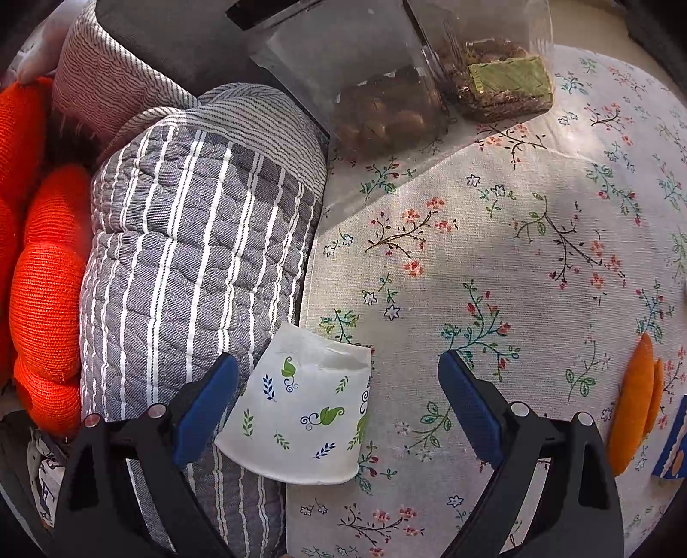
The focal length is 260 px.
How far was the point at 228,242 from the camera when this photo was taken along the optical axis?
0.442ft

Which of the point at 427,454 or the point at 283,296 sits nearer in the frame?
the point at 427,454

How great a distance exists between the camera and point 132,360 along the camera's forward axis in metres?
0.10

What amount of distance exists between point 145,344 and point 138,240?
0.06m

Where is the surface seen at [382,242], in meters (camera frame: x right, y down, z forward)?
(0.028, -0.027, 0.168)

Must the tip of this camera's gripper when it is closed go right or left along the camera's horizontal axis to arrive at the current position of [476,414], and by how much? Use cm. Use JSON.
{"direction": "right", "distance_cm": 4.7}

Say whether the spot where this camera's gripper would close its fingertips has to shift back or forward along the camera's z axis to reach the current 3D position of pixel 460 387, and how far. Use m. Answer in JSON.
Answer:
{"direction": "back", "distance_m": 0.045}

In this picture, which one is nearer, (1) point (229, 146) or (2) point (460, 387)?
(2) point (460, 387)

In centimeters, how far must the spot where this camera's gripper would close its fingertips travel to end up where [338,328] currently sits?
4.0

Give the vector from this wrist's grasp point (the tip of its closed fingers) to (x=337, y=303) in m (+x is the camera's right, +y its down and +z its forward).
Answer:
(-0.001, -0.022, 0.044)

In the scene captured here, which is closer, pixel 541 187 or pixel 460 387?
pixel 460 387

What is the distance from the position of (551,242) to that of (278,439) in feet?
0.59

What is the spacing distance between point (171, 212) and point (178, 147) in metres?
0.04

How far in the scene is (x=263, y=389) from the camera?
11.7cm

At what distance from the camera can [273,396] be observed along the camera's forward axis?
114 millimetres

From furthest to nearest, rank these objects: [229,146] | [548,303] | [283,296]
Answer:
[283,296] > [229,146] > [548,303]

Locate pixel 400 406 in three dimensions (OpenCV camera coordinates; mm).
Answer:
(36, 70, 138)

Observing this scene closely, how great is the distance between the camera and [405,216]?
0.539 ft

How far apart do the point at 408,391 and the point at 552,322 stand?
9.1cm

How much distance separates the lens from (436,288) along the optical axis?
144mm

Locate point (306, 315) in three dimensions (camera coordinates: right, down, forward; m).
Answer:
(-0.022, 0.022, 0.182)

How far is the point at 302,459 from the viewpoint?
108 mm

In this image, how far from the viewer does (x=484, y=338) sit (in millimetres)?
125

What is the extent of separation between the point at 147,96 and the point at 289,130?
0.345 ft

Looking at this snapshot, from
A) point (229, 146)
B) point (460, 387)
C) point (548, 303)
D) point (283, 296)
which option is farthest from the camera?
point (283, 296)

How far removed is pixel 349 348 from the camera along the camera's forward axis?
0.412 ft

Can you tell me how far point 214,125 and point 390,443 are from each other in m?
0.22
